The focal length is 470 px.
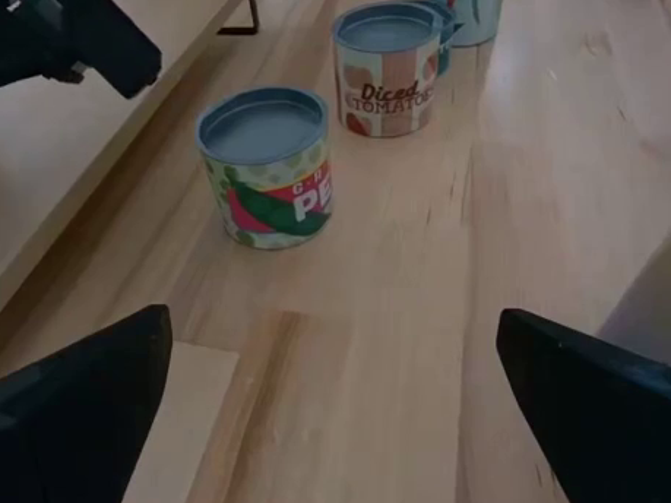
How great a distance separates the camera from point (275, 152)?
221mm

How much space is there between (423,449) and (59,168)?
0.22 meters

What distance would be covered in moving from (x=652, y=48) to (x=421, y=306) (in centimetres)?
28.7

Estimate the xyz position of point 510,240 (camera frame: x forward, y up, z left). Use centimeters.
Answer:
(24.3, 0.5, -8.7)

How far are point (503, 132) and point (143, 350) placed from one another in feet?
0.89

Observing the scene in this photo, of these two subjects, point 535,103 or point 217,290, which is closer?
point 217,290

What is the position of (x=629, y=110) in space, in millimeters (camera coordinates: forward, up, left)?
(307, 88, -183)

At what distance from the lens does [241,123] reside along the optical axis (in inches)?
9.25

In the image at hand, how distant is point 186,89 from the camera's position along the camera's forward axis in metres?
0.36

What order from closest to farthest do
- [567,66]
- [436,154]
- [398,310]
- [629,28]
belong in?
1. [398,310]
2. [436,154]
3. [567,66]
4. [629,28]

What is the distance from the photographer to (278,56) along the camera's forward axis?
1.265 ft

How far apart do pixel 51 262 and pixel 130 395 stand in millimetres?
207

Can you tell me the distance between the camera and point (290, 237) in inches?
9.58

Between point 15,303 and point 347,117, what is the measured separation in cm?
22.0

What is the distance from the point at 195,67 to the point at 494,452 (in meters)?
0.35

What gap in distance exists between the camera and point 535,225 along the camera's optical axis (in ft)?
0.81

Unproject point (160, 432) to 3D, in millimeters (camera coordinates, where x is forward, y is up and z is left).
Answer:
(187, -73, 71)

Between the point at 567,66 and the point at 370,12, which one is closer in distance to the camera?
the point at 370,12

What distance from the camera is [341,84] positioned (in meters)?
0.29

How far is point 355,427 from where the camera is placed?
18.5 centimetres

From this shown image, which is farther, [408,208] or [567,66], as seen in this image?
[567,66]

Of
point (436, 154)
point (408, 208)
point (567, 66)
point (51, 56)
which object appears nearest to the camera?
point (51, 56)

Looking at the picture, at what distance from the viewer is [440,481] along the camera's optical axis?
0.562 feet
